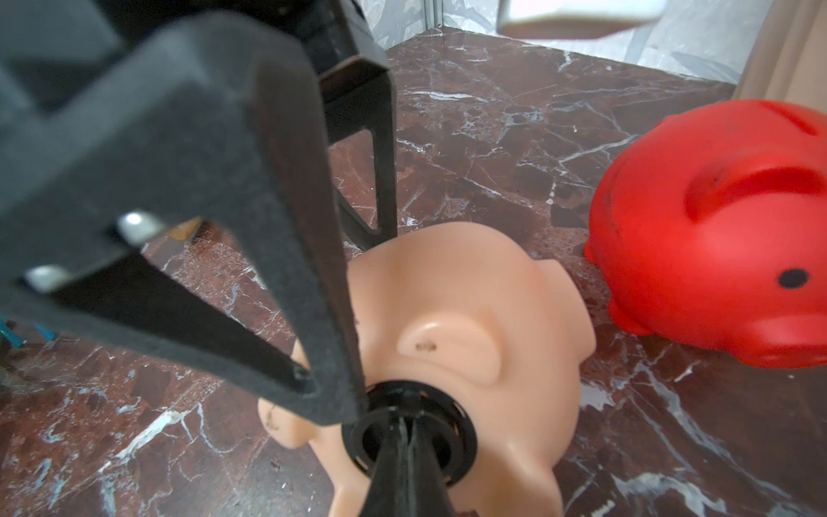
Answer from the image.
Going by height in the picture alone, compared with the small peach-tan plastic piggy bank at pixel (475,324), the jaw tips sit lower.
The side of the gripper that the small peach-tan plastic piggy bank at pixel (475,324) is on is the right.
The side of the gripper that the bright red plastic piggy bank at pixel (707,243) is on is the right.
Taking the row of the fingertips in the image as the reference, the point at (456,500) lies below it.
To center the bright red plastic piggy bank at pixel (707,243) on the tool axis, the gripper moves 12 cm to the right and 4 cm up.
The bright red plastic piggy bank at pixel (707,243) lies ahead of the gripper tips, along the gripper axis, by 4 cm.
